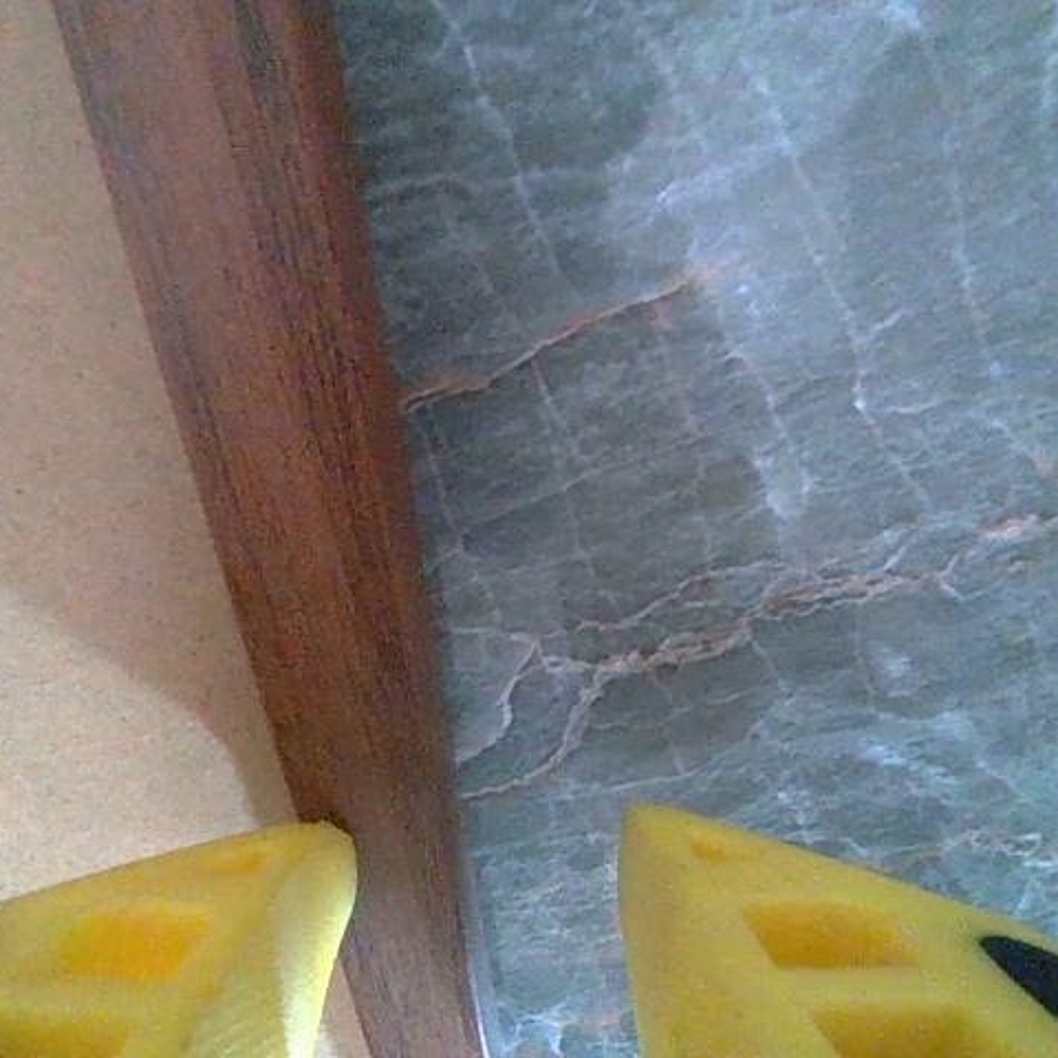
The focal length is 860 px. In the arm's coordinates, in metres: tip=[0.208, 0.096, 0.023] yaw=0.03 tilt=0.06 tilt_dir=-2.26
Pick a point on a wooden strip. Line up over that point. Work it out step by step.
Wooden strip: pixel (212, 100)
Spot straight below the gripper: (474, 809)
Offset right in the image ≈ -0.020 m
Offset up in the image ≈ 0.073 m
Image right, in the arm's axes = (cos(yaw), sin(yaw)) = (cos(0.03), sin(0.03)) = (1.000, 0.030)
Image up, in the arm's axes = (-sin(yaw), cos(yaw)) = (-0.030, 1.000)
Move = offset right × image right + offset up × image up = -0.020 × (1.000, 0.030) + 0.073 × (-0.030, 1.000) = (-0.022, 0.072) m
New position = tip + move = (0.208, 0.096) + (-0.022, 0.072) = (0.186, 0.168) m
Length of the move = √((-0.022)² + 0.072²) = 0.075 m
Already lined up (within 0.02 m)? 0.075 ≥ 0.02, so no
